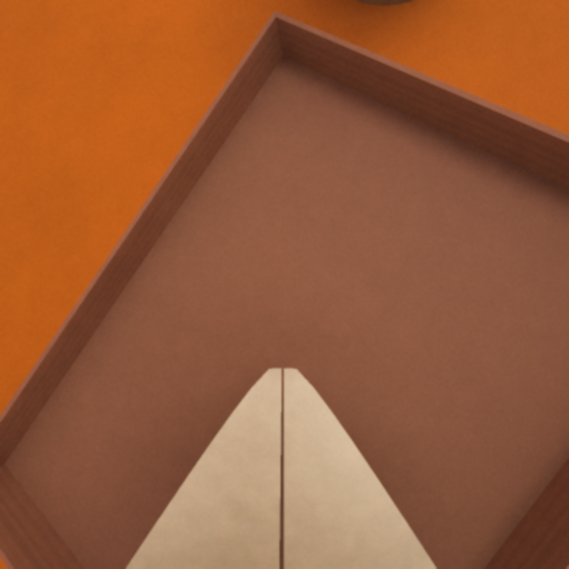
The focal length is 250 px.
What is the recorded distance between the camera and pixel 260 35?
10.4 cm

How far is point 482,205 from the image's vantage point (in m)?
0.096

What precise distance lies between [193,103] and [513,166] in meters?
0.150

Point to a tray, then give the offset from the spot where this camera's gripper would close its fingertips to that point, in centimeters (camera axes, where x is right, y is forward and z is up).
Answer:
(331, 278), offset (2.1, 2.0, 3.3)

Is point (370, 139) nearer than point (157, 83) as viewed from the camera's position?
Yes

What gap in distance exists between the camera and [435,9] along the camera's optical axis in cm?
11.1

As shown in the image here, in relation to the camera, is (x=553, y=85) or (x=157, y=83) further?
(x=157, y=83)

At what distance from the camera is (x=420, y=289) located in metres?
0.097

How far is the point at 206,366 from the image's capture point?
0.364 feet

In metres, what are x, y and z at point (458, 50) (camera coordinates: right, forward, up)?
(0.076, 0.107, 0.102)

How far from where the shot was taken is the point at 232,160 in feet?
0.390

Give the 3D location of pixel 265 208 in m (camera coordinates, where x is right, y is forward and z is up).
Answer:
(-0.009, 0.113, 0.035)

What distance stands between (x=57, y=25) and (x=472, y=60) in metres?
0.240

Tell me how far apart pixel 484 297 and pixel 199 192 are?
0.428 feet

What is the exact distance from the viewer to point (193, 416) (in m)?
0.110

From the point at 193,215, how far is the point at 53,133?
0.113 metres

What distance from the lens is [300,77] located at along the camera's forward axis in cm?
11.7

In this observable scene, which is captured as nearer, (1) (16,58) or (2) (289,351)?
(2) (289,351)
